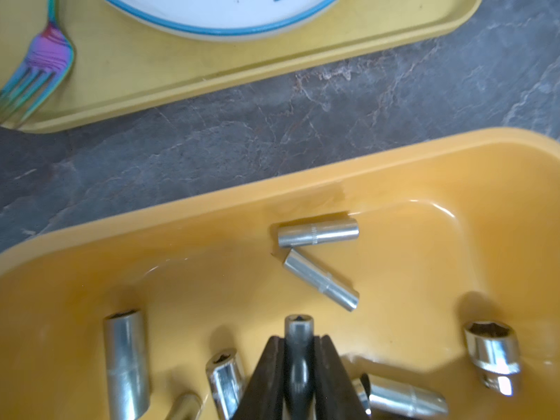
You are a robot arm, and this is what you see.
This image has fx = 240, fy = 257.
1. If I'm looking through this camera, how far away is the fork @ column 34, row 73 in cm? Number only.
13.9
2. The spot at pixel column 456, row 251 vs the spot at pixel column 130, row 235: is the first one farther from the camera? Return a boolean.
true
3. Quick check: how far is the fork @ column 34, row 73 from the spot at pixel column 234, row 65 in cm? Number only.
10.6
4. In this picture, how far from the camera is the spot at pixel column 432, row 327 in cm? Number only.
13.7
